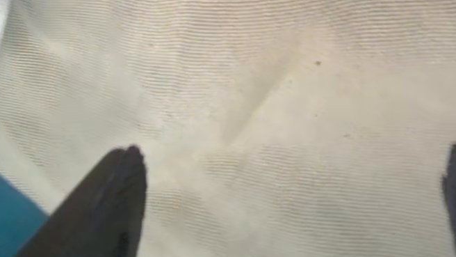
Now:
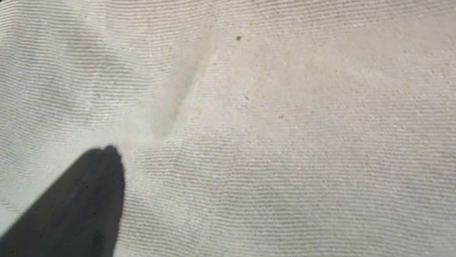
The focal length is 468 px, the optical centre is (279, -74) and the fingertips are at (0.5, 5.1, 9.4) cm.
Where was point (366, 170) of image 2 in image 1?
[426, 193]
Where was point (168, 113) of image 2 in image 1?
[236, 122]
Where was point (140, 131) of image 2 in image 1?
[207, 137]
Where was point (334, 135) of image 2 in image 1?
[396, 157]
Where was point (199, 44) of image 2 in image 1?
[278, 66]
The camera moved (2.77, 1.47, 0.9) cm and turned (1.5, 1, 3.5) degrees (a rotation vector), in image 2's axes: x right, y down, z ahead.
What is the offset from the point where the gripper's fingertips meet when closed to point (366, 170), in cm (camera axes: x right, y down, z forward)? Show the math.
Match in image 1: (426, 193)
Lens distortion: small
Without the rotation = (426, 193) rotated by (-1.5, -1, -3.5) degrees = (436, 199)
Parallax in x = 436 - 366 = 70 px
Pixels from centre = 436 - 279 = 157 px
Depth = (focal length × move right - pixels from centre × move ahead) / parallax = (468 × 2.77 - 157 × 0.9) / 70 = (1296.36 - 141.3) / 70 = 1155.06 / 70 = 16.5 cm
Right of the camera ≈ 3.1 cm
Down from the camera ≈ 8.1 cm
From the fingertips = (right, down, depth) - fingertips = (3.1, 8.1, 16.5) - (0.5, 5.1, 9.4) = (2.6, 3.0, 7.1) cm
If I closed now, would that point be between the fingertips? no
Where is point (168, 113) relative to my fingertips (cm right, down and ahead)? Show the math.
Match in image 1: (236, 122)
Lens distortion: small
Without the rotation = (236, 122) rotated by (-1.5, -1, -3.5) degrees = (240, 139)
Parallax in x = 240 - 168 = 72 px
Pixels from centre = 240 - 279 = -39 px
Depth = (focal length × move right - pixels from centre × move ahead) / parallax = (468 × 2.77 - (-39) × 0.9) / 72 = (1296.36 - (-35.1)) / 72 = 1331.46 / 72 = 18.5 cm
Right of the camera ≈ -4.4 cm
Down from the camera ≈ 6.9 cm
From the fingertips = (right, down, depth) - fingertips = (-4.4, 6.9, 18.5) - (0.5, 5.1, 9.4) = (-4.9, 1.8, 9.1) cm
If I closed now, would that point be between the fingertips? no
